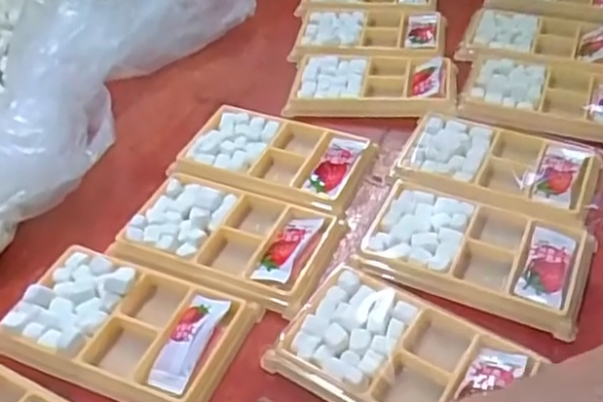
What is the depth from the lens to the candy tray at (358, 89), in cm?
53.3
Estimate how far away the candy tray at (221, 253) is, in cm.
41.4
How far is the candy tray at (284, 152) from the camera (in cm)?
47.0
